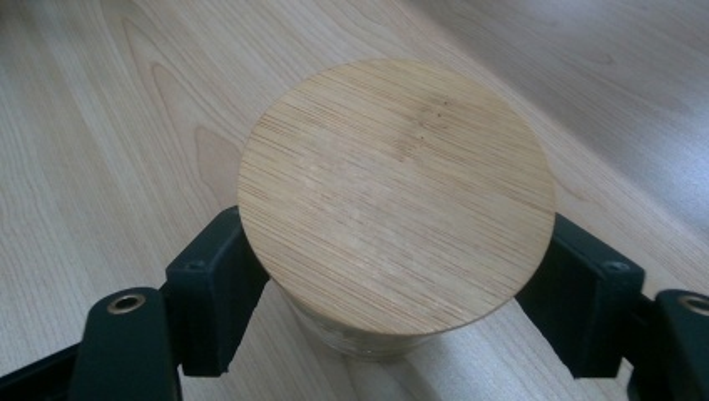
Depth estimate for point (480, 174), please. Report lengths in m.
0.08 m
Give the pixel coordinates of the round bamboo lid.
(392, 192)
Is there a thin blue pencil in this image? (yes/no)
no
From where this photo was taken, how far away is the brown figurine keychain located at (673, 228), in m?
no brown figurine keychain in view
